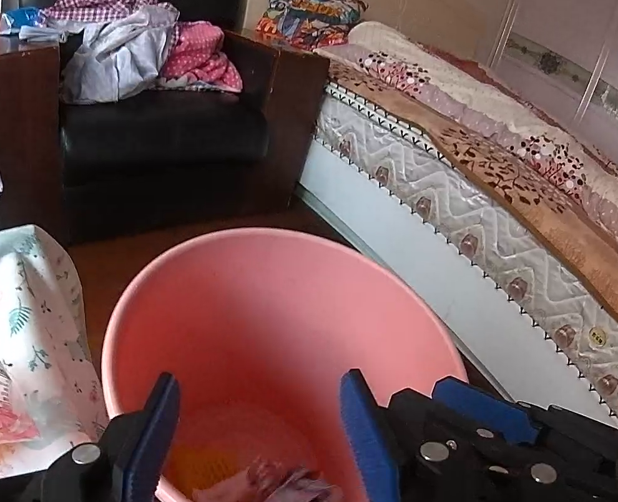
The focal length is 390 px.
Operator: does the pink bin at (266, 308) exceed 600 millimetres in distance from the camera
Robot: No.
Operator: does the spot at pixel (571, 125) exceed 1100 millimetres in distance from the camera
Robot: Yes.
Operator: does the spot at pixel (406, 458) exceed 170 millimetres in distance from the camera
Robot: No.
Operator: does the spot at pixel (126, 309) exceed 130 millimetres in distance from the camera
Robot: Yes.
